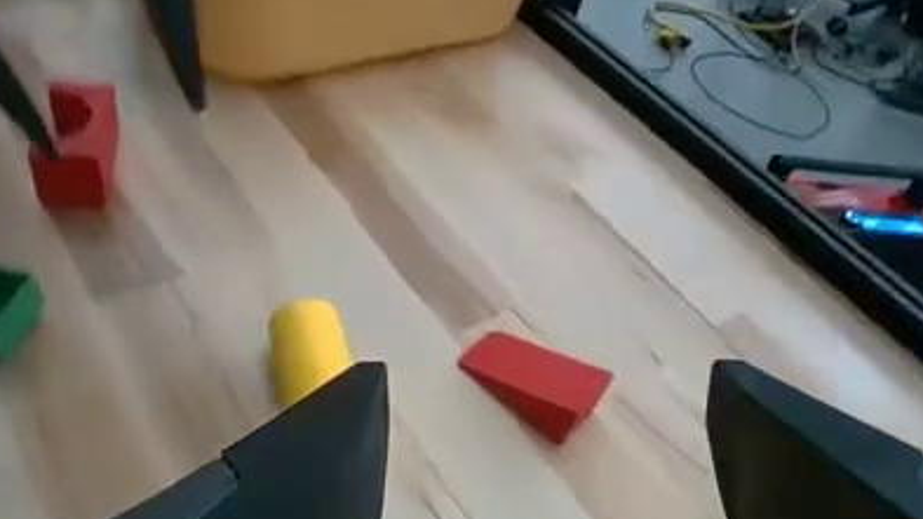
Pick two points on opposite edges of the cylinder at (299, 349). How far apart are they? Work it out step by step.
Physical size: about 3.4 cm
Endpoints: (268, 360), (346, 334)
Apparent size = sqrt((346 - 268)^2 + (360 - 334)^2) = 82 px
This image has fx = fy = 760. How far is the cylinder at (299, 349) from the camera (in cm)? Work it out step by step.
Depth = focal length * physical size / apparent size = 760 * 3.4 / 82 = 31.5 cm
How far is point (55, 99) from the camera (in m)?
0.376
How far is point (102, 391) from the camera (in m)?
0.299
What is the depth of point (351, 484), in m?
0.086
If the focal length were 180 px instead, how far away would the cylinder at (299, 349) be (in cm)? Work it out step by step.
Depth = focal length * physical size / apparent size = 180 * 3.4 / 82 = 7.5 cm
